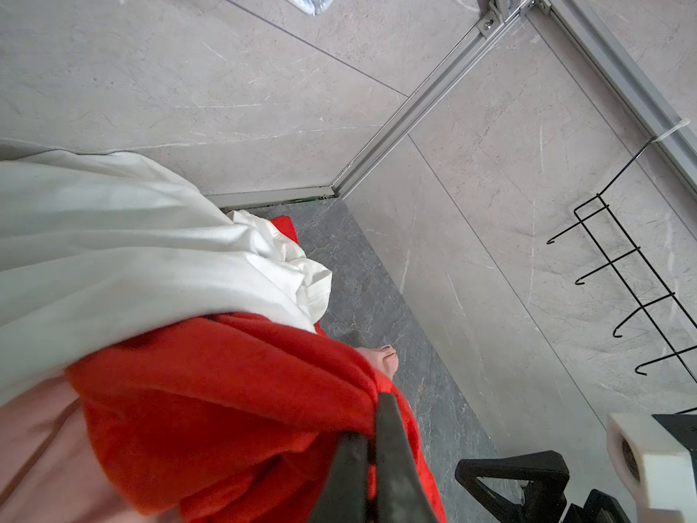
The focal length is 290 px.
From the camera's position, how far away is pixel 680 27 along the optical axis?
0.338 meters

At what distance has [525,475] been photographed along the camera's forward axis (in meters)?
0.210

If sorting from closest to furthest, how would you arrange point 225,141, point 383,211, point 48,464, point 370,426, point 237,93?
point 370,426 → point 48,464 → point 237,93 → point 225,141 → point 383,211

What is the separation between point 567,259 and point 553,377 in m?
0.216

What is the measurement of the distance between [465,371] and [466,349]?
0.051m

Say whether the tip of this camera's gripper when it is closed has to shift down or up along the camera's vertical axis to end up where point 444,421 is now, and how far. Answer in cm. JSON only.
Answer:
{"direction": "down", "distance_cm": 21.1}

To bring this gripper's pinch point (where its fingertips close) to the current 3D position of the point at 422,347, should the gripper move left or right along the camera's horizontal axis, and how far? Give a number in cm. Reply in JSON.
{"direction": "right", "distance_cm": 14.0}

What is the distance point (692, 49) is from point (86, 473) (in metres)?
0.711

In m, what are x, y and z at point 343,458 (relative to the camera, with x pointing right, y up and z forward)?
(-0.001, -0.044, 0.073)

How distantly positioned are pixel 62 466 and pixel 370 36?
42.4 cm

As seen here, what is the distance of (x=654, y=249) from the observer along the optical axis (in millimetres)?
403

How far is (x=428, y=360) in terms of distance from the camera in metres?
0.559

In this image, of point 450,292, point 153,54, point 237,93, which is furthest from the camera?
point 450,292

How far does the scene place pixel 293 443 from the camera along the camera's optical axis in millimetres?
94

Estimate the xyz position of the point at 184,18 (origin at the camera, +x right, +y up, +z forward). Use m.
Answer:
(-0.122, 0.171, 0.225)

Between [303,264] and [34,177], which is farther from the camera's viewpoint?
[303,264]

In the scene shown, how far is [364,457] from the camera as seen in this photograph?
0.240 ft

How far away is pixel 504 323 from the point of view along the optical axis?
0.558 m

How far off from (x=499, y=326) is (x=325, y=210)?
0.407m

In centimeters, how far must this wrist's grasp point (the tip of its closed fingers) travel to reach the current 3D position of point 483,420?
66.8

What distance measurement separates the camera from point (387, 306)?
555 millimetres

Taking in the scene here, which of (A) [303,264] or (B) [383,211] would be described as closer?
(A) [303,264]

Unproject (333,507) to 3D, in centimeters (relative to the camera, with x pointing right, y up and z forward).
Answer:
(-0.3, -4.6, 6.1)

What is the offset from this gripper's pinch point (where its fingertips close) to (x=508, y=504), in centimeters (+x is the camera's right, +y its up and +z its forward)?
(12.0, -13.2, 13.3)

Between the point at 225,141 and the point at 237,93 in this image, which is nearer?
the point at 237,93

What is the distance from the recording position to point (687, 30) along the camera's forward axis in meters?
0.335

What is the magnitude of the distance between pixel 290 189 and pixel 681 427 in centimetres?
54.1
